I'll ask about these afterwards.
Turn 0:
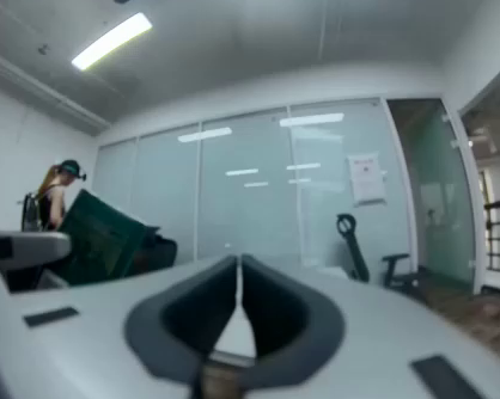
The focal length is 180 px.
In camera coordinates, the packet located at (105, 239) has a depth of 16cm.
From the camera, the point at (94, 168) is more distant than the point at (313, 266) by 98cm.
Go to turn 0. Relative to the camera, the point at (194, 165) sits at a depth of 205cm.
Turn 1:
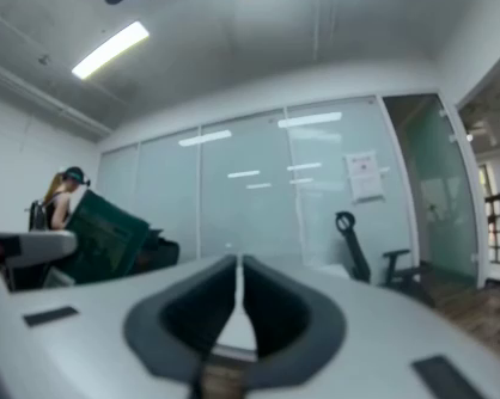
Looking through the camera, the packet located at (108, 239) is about 17cm away.
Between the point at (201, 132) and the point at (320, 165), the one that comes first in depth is the point at (320, 165).
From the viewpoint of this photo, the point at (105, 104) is 291cm away.
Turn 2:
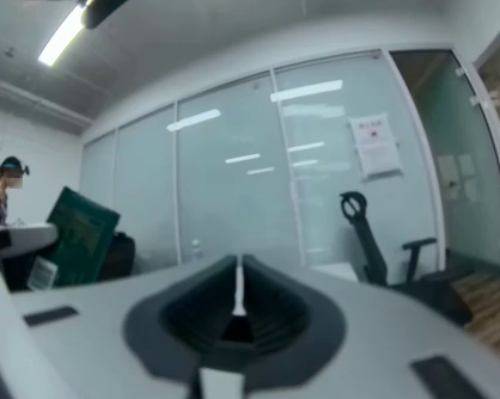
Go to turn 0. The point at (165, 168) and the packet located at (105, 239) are 225cm apart.
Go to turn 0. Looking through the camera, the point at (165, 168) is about 216cm away.
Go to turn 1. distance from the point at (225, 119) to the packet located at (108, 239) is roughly 217cm
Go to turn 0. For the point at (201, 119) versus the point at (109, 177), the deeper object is the point at (109, 177).
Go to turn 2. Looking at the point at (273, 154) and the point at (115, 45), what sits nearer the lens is the point at (273, 154).
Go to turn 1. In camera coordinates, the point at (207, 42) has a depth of 199cm.
